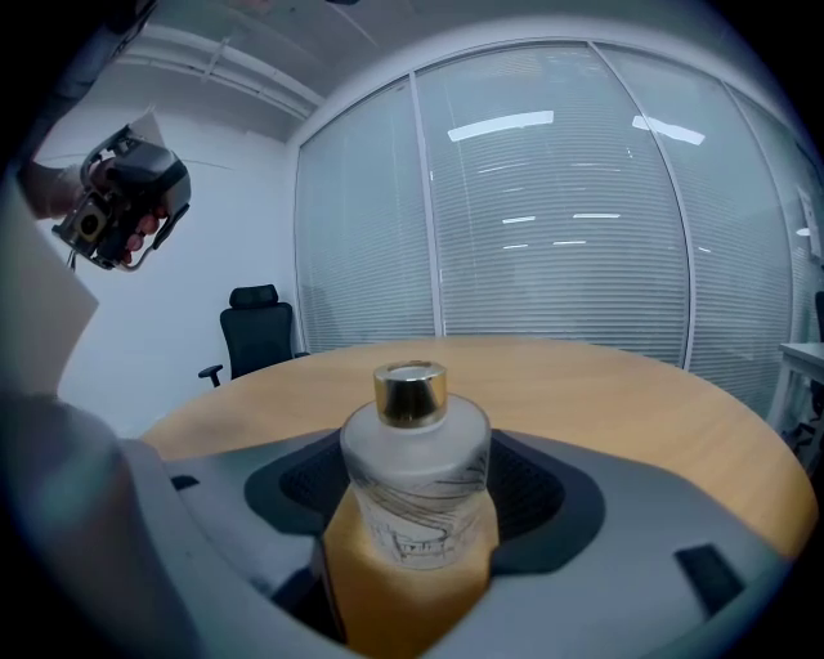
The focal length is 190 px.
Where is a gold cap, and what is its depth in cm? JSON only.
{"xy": [411, 393], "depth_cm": 6.8}
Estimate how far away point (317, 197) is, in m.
1.08
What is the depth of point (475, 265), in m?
0.74
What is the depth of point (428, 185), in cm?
75.5
